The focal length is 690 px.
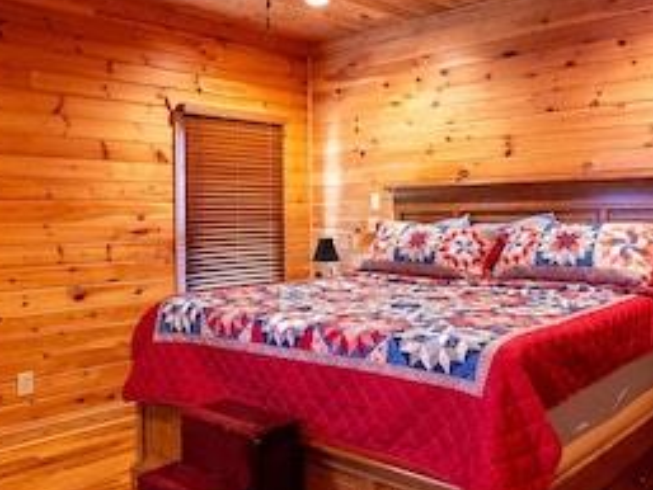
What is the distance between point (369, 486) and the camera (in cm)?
233

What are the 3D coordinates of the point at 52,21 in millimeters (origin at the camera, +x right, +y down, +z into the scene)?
(-1542, -1260, 3842)

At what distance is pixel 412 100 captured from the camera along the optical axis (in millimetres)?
4746

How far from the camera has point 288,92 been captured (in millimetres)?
5195

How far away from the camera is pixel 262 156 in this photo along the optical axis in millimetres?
5040

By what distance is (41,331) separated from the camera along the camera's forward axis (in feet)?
12.7

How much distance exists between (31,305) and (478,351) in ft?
9.00

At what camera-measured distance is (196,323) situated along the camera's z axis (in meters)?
2.91

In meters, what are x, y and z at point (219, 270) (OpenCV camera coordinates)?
(-0.74, 0.17, 4.79)

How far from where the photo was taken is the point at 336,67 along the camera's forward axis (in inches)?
204

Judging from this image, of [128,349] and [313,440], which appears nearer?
[313,440]

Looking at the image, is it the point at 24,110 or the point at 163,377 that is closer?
the point at 163,377

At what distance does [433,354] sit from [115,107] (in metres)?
2.83

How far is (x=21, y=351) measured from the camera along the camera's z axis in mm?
3798

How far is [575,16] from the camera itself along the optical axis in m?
3.94

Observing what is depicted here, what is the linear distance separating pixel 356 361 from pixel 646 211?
2.13 metres

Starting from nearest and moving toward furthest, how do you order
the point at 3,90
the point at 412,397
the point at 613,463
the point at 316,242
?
the point at 412,397 → the point at 613,463 → the point at 3,90 → the point at 316,242

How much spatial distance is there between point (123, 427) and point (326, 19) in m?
2.95

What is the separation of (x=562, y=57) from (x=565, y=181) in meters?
0.75

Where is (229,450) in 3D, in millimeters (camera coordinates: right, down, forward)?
(-324, 686, 2354)

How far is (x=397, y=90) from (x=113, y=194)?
2061 millimetres

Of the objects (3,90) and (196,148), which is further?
(196,148)

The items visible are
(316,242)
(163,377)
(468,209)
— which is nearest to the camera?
(163,377)
